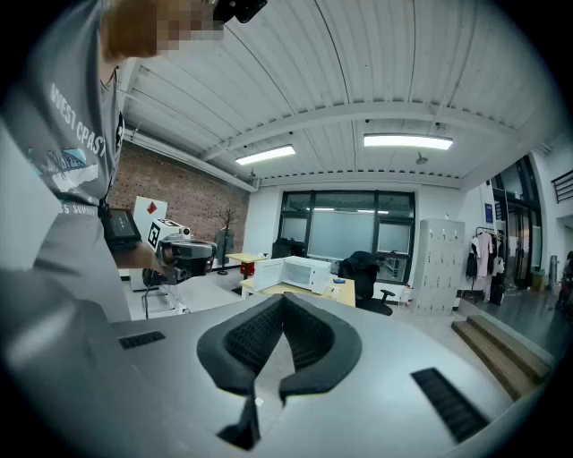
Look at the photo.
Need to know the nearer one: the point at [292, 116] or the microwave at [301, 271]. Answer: the microwave at [301, 271]
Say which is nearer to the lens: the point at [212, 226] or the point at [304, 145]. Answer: the point at [304, 145]
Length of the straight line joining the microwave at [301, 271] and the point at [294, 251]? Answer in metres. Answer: approx. 2.72 m
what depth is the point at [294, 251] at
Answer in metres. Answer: approx. 4.04 m
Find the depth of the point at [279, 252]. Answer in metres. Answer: approx. 3.60 m
